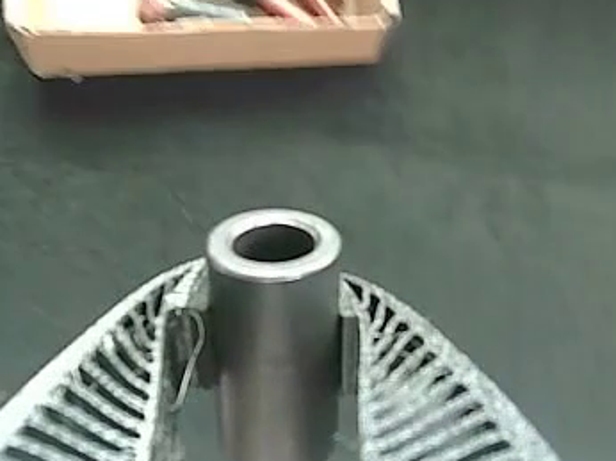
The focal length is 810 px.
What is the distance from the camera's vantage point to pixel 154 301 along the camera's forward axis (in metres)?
0.123

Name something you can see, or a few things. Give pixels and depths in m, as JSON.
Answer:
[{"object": "grey sleeve", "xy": [269, 378], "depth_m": 0.123}]

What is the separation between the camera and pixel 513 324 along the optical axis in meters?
0.353

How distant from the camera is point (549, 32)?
402mm

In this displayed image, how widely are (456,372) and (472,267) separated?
0.849ft

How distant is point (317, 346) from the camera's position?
0.402 feet

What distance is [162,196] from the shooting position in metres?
0.354

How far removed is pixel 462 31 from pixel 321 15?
0.238 ft

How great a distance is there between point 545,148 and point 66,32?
222 mm

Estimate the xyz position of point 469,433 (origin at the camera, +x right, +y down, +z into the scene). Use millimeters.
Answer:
(19, 24, 100)

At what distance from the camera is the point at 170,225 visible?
1.148 ft

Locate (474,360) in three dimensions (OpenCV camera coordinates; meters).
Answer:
(0.069, 0.054, 0.346)

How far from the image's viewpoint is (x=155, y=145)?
361 mm

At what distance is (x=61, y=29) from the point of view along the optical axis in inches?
12.46

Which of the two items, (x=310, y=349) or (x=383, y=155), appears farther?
(x=383, y=155)

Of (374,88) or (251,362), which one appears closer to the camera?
(251,362)

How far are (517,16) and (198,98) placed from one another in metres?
0.166
